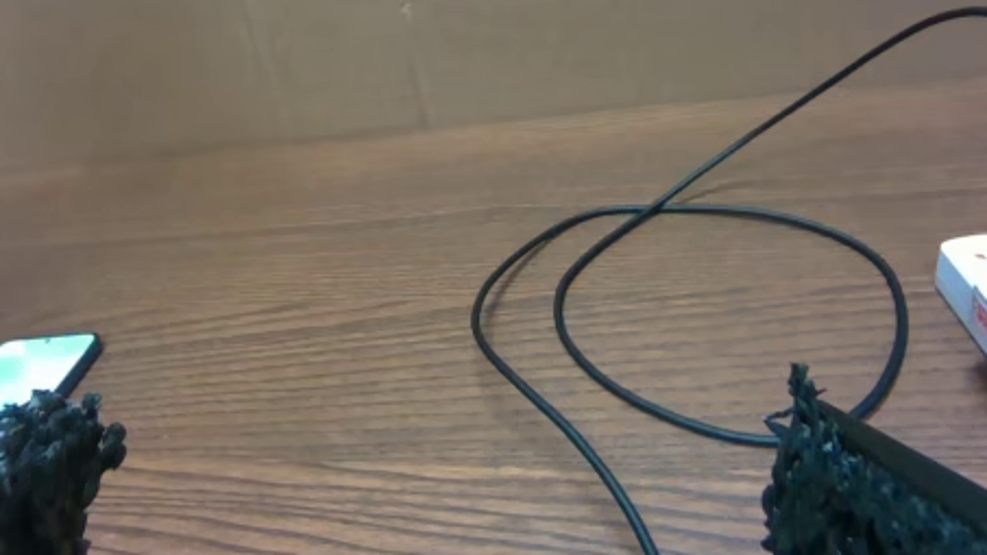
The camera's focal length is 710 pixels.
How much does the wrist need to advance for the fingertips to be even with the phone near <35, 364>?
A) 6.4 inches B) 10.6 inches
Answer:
B) 10.6 inches
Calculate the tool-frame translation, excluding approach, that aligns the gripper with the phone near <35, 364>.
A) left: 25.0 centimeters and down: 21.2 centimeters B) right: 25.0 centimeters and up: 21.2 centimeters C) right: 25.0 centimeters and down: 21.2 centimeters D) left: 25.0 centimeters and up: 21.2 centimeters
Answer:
A) left: 25.0 centimeters and down: 21.2 centimeters
